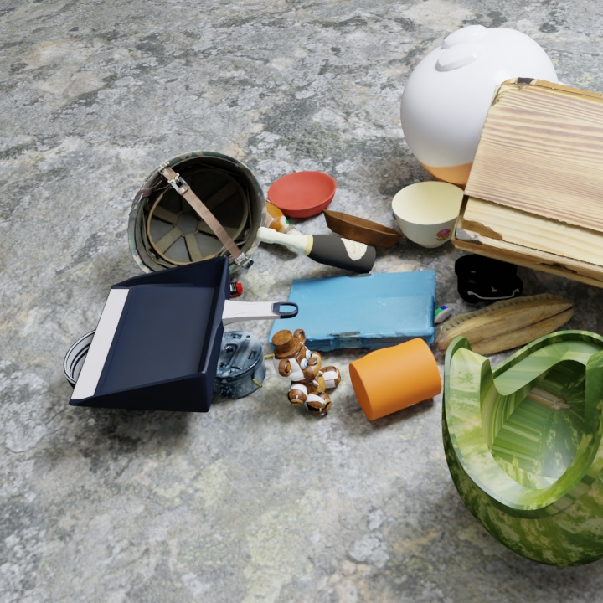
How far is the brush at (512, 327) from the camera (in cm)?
104.3
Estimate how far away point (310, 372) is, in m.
0.956
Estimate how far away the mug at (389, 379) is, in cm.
99.0
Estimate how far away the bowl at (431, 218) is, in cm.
122.3
